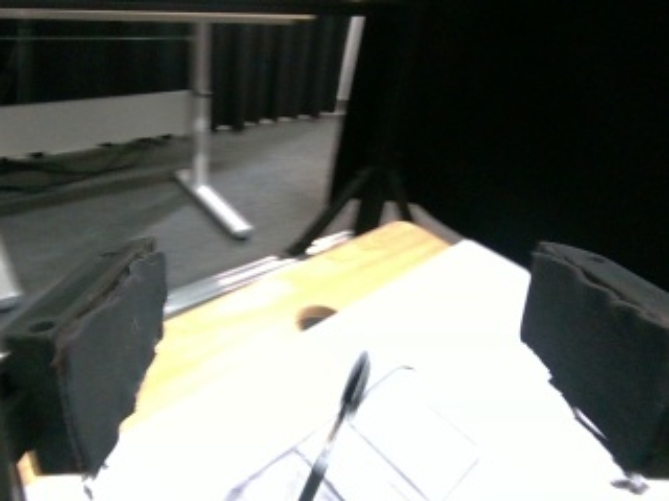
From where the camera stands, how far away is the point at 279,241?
1.637 meters

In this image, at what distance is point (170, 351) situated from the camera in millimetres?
387

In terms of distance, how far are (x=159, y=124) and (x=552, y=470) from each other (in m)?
1.590

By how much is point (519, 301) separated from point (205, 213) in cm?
138.5

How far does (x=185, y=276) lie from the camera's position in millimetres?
1390

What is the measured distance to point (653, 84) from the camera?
807 mm

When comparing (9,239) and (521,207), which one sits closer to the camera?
(521,207)

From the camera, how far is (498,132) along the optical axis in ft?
3.566

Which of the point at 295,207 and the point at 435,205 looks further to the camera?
the point at 295,207

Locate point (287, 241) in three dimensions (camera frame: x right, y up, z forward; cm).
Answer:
(-17.4, 3.4, 164.4)

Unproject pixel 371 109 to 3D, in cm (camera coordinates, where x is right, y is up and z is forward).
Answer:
(10.9, 43.3, 140.4)

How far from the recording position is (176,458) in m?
0.294

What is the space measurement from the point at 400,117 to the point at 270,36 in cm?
121.8

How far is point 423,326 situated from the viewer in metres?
0.450

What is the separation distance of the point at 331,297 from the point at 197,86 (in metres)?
1.316

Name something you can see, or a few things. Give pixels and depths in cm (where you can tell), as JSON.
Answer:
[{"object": "box", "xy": [412, 428], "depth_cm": 25.8}, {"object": "pen", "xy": [356, 378]}]

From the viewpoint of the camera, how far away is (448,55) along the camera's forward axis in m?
1.164

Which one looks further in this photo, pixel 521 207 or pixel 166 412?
pixel 521 207
